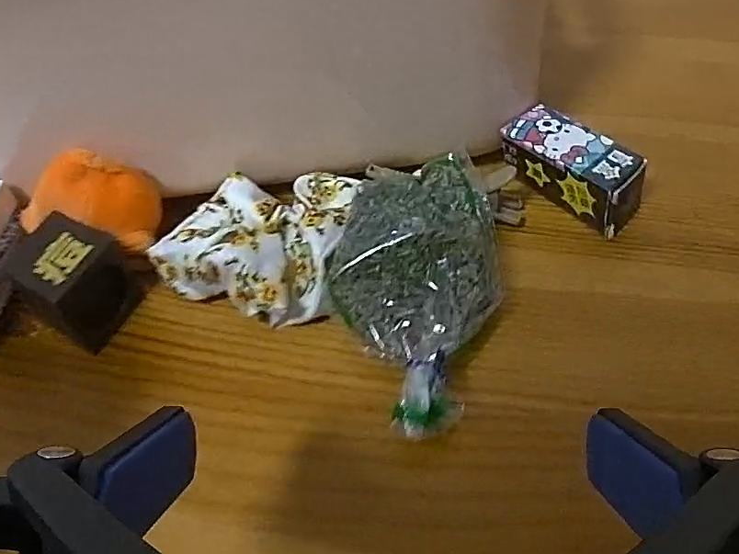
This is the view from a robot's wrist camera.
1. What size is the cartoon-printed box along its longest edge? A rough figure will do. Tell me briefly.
Somewhere around 57 millimetres.
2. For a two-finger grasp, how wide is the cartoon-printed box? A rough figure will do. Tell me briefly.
Somewhere near 28 millimetres.
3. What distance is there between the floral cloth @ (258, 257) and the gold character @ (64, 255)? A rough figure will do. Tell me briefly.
Somewhere around 73 millimetres.
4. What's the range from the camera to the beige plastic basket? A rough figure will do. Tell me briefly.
210 millimetres, roughly.
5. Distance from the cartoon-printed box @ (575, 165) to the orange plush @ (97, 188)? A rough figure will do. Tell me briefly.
Looks like 172 millimetres.
